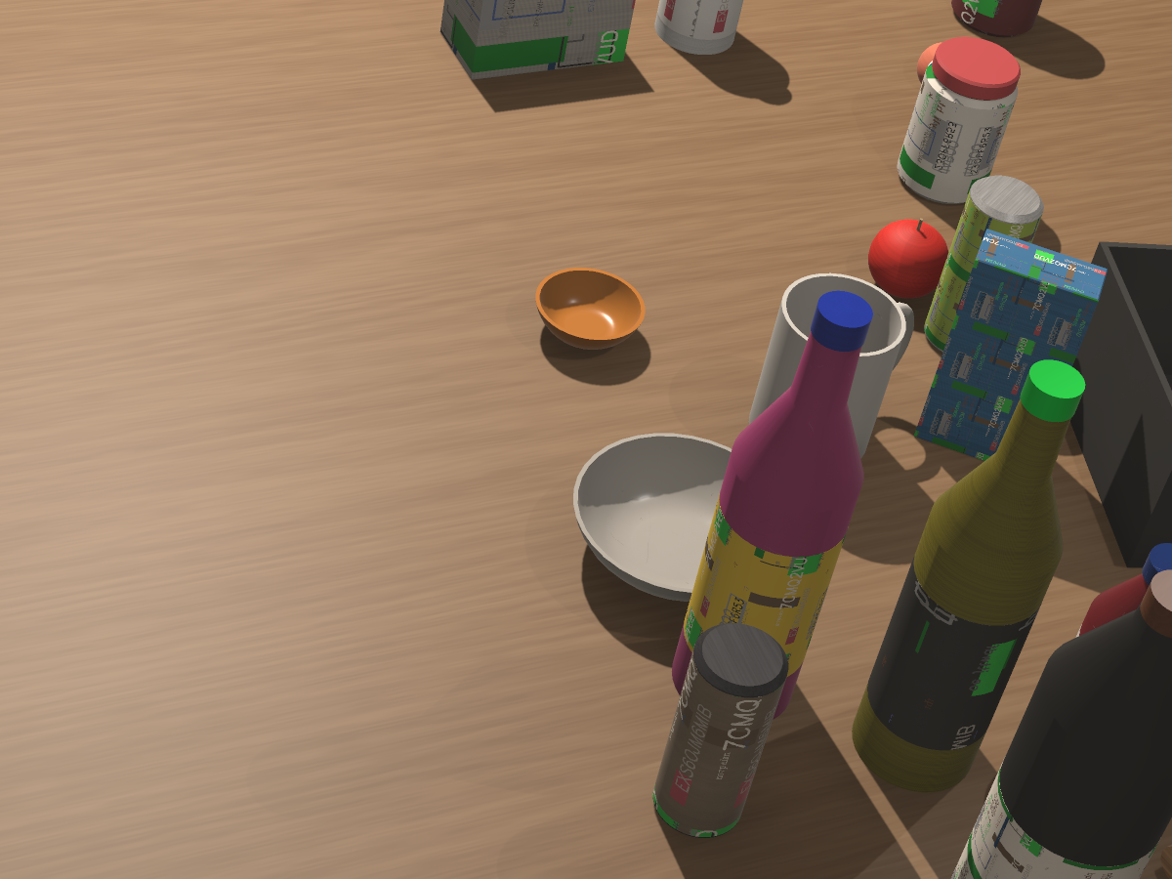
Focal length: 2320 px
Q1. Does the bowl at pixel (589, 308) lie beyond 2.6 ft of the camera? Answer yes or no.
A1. yes

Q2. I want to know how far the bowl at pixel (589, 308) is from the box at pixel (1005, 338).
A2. ~1.0 ft

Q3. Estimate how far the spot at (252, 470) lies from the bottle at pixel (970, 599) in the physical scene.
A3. ~1.6 ft

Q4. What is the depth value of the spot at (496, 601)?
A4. ~4.7 ft

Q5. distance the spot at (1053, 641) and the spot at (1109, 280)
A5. ~0.9 ft

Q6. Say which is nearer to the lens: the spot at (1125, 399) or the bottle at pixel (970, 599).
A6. the bottle at pixel (970, 599)

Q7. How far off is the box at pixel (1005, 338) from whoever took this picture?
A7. ~5.1 ft

